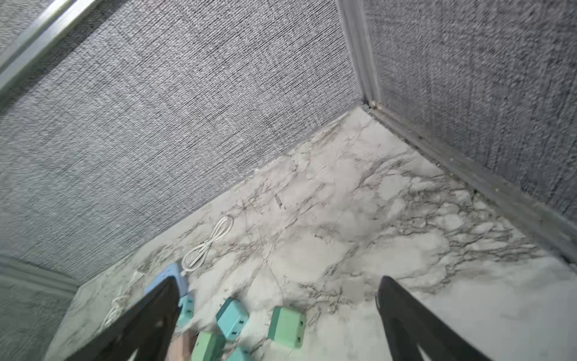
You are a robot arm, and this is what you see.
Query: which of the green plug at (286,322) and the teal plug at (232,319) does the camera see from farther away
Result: teal plug
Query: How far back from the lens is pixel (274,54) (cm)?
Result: 48.6
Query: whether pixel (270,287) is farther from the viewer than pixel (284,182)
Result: No
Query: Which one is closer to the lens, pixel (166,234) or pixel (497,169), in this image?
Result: pixel (497,169)
